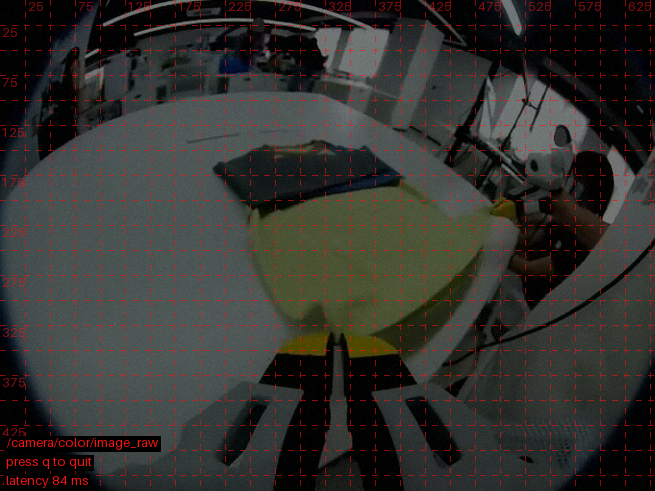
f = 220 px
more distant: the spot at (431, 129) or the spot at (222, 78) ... The spot at (431, 129)
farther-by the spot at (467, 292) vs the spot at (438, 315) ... 0.04 m
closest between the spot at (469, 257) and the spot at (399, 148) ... The spot at (469, 257)
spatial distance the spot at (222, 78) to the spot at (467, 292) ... 2.56 m
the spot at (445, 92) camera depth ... 3.33 m
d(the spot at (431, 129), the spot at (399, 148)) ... 4.43 m
